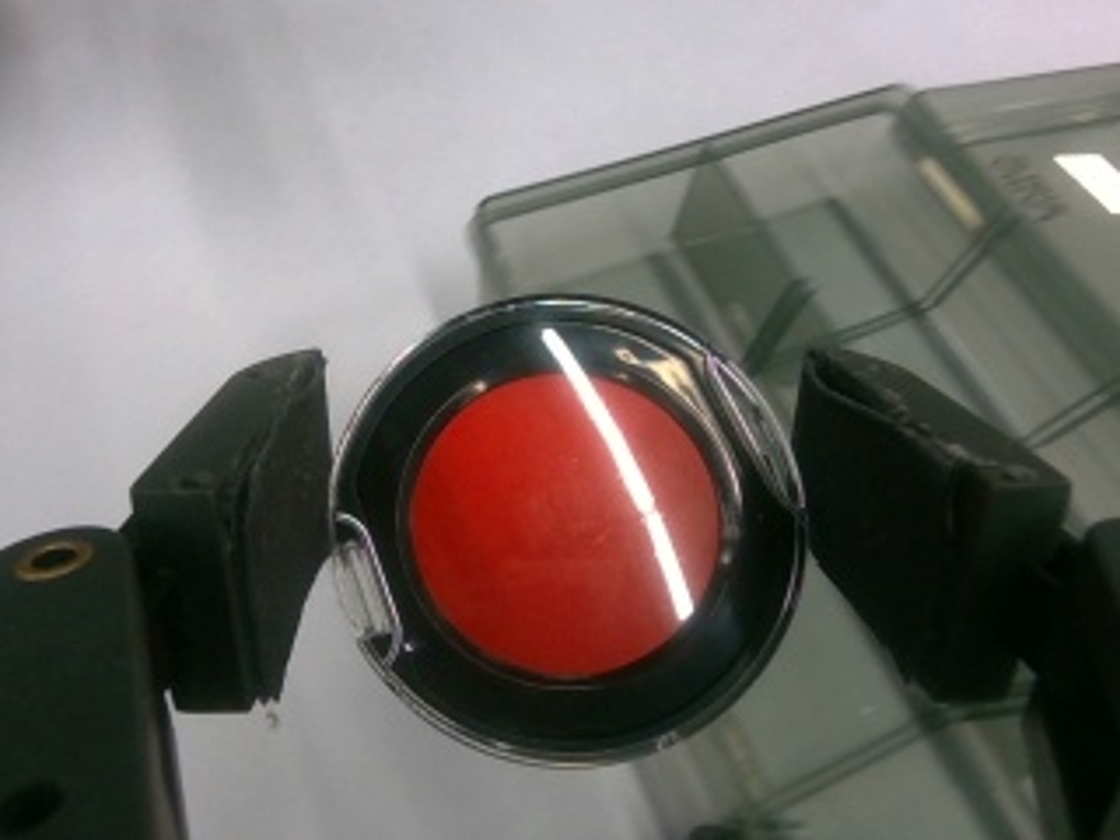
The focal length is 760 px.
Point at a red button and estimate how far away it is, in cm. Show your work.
Location: (565, 533)
Endpoints: (459, 417), (674, 632)
Size in the image = √((674 − 459)² + (632 − 417)²) = 304 px
Physical size ≈ 3.4 cm
Depth = focal length × physical size ÷ size in the image = 760 × 3.4 ÷ 304 = 8.5 cm
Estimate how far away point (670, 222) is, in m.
0.222
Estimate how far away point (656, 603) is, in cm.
8.3
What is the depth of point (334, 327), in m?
0.213
